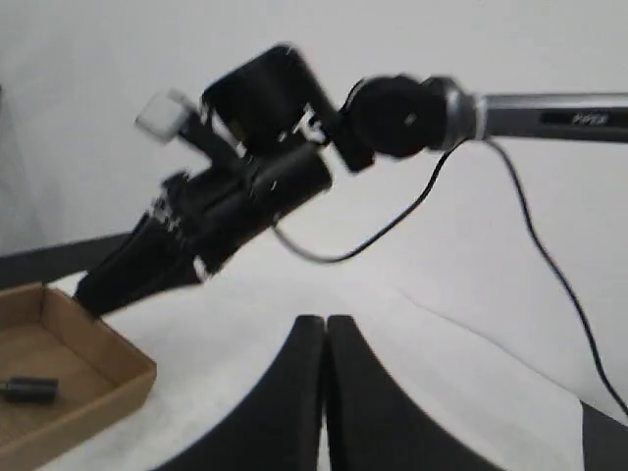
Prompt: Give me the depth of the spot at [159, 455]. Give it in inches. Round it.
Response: The camera is 15 inches from the spot at [159, 455].

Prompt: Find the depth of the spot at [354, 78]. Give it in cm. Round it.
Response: Somewhere near 77 centimetres.

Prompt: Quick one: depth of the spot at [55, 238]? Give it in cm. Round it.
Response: 123 centimetres.

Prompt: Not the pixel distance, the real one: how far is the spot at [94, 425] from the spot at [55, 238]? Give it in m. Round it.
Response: Looks like 1.00 metres.

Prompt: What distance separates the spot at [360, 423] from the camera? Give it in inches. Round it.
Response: About 3 inches.

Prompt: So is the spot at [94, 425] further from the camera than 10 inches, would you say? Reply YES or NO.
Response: YES

